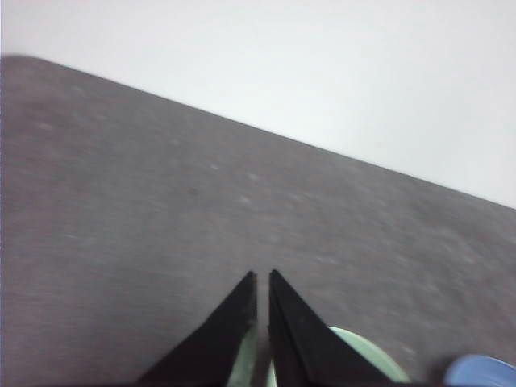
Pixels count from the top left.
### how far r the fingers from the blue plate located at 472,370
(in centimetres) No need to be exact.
approximately 41 centimetres

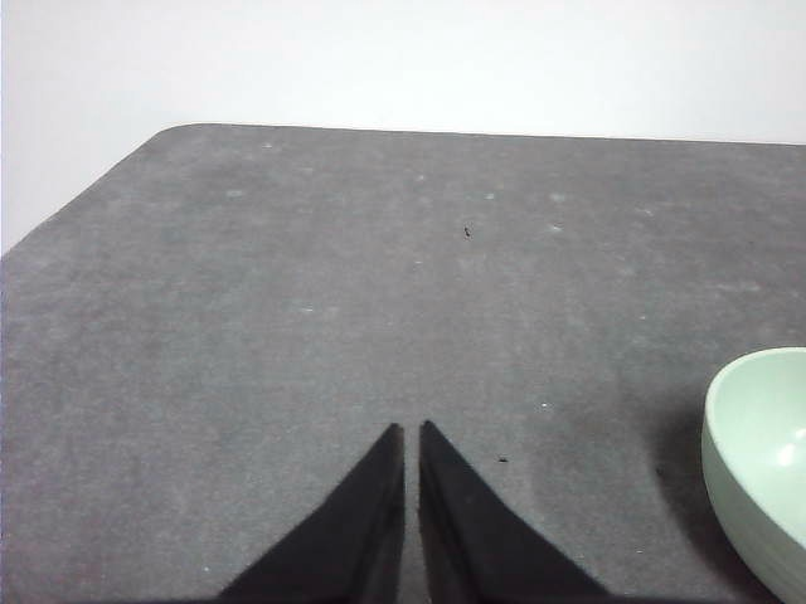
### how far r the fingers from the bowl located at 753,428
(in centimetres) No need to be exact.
approximately 20 centimetres

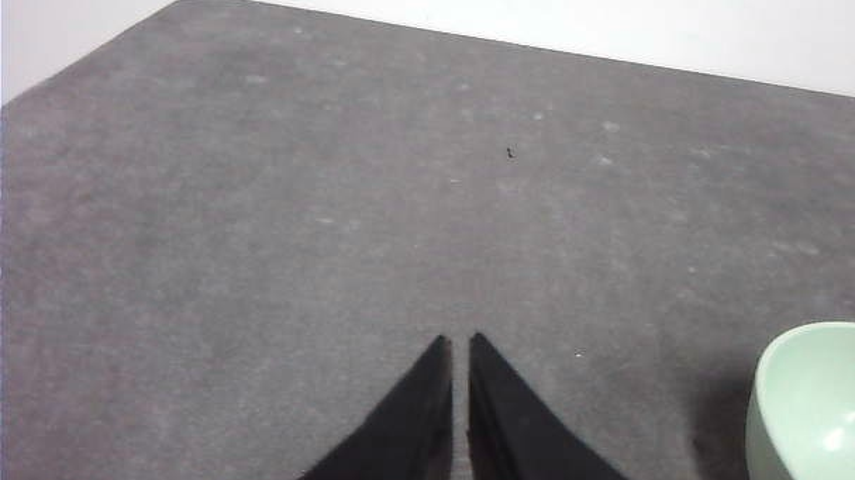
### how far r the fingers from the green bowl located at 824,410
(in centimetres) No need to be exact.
approximately 22 centimetres

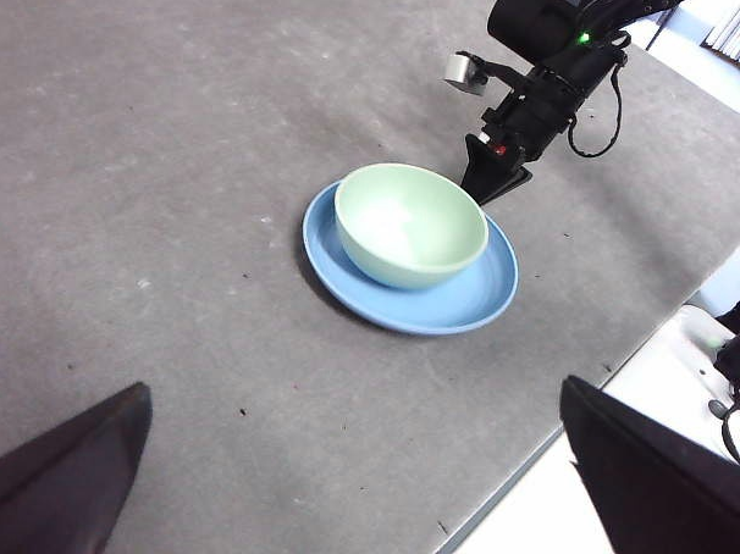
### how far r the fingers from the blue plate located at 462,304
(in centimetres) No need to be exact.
approximately 38 centimetres

